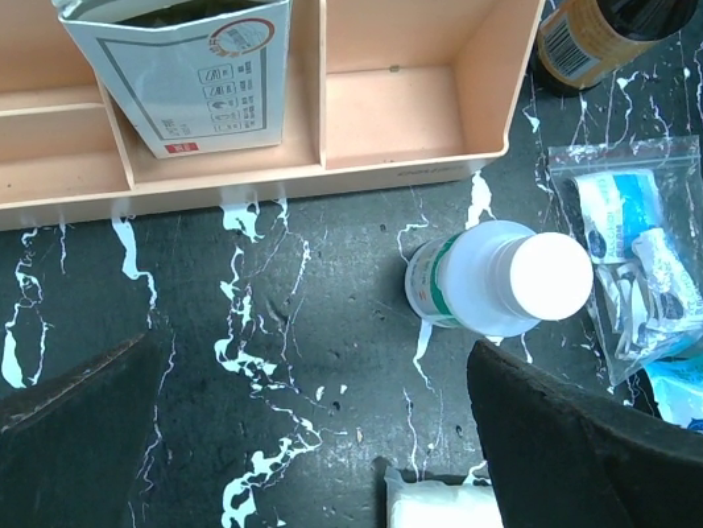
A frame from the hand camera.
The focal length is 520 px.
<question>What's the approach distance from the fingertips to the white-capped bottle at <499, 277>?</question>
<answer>around 3.0 cm</answer>
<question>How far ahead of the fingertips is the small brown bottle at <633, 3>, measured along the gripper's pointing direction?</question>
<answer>around 14.0 cm</answer>
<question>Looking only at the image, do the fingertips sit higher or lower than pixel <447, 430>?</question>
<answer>higher</answer>
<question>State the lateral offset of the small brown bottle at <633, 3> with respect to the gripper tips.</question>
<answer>12.9 cm to the right</answer>
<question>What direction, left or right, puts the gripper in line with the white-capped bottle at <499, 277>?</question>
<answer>right</answer>
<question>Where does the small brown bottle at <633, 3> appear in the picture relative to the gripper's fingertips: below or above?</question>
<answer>above</answer>
